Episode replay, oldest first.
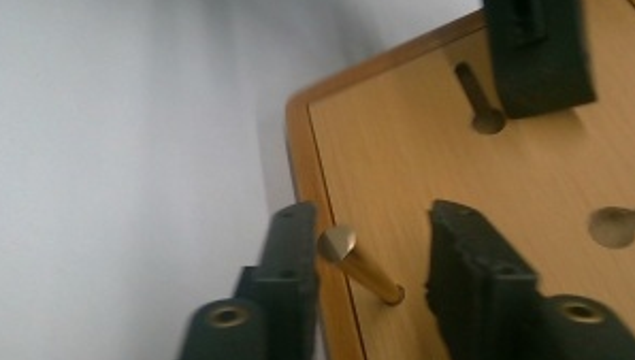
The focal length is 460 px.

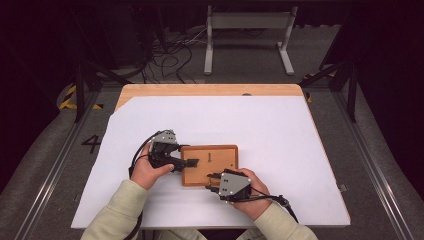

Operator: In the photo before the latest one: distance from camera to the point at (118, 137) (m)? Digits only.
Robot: 0.158
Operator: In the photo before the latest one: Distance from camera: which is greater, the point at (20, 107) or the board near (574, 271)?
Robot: point at (20, 107)
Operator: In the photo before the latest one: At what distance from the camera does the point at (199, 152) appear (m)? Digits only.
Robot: 0.166
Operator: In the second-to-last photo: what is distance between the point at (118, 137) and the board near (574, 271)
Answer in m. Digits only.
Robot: 0.140
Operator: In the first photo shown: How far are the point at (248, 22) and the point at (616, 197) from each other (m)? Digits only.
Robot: 0.176
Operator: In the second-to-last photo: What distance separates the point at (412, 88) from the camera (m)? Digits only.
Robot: 0.150
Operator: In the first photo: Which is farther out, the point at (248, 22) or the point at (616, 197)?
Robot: point at (248, 22)
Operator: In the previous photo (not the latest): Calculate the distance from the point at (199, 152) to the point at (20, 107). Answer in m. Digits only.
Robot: 0.057
